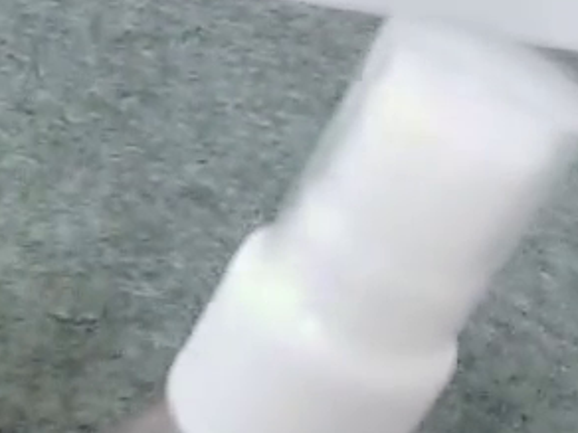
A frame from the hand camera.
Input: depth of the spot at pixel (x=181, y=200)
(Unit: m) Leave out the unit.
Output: 0.278
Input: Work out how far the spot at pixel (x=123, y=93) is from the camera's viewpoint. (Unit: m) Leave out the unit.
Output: 0.300
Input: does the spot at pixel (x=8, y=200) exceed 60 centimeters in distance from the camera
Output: No.
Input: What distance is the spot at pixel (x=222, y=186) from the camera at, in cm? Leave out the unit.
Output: 28.5
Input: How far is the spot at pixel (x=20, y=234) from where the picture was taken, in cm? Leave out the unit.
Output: 26.0
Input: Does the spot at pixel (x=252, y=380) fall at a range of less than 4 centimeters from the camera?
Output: No.
